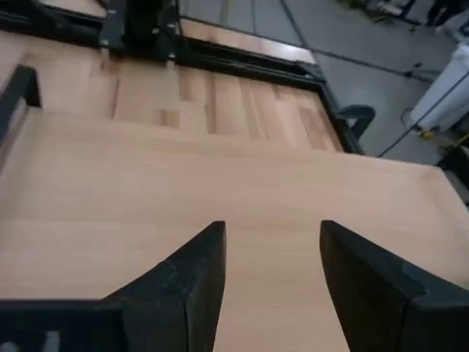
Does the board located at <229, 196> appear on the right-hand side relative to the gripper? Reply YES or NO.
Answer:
NO
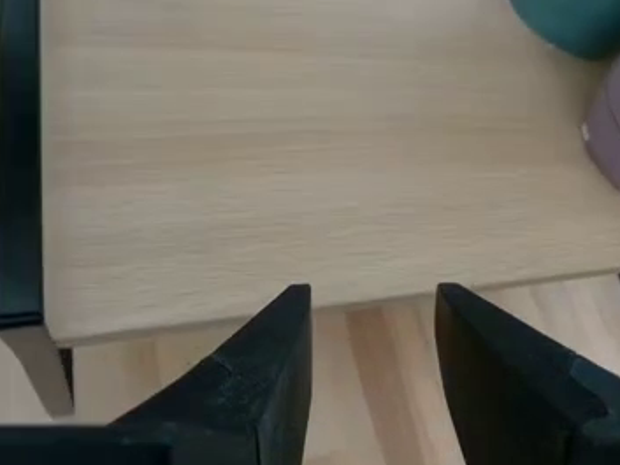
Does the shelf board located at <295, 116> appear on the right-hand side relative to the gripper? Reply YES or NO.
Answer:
NO
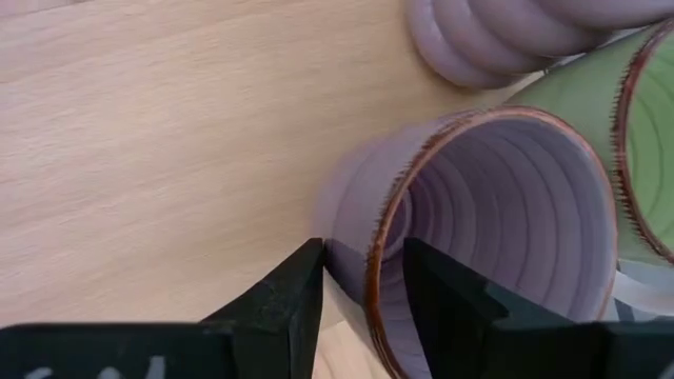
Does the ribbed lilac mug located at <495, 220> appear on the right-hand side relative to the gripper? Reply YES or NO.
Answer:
YES
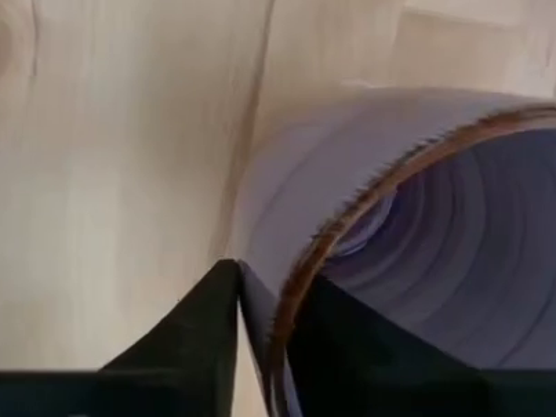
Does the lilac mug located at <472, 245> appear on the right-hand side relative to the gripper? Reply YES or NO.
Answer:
YES
